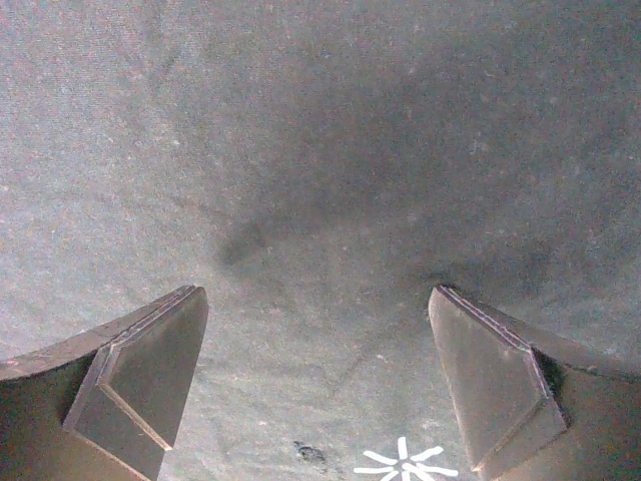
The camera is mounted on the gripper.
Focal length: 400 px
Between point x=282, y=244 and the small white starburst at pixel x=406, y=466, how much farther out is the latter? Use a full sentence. From the camera, the small white starburst at pixel x=406, y=466 is more distant than point x=282, y=244 by 0.063 meters.
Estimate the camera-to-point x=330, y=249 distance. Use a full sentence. Along the camera's viewing axis, point x=330, y=249 is 0.152 meters out.
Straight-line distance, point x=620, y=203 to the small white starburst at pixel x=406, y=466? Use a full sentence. As the crow flies, point x=620, y=203 to the small white starburst at pixel x=406, y=466 is 0.175 meters.
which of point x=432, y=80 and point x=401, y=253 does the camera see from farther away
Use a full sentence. Looking at point x=432, y=80 and point x=401, y=253, the one further back is point x=401, y=253.
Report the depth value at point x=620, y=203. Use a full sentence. Seen from the camera, point x=620, y=203 lies at a depth of 0.120 meters.
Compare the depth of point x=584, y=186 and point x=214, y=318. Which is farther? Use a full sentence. Of point x=584, y=186 and point x=214, y=318, the one with the larger depth is point x=214, y=318.
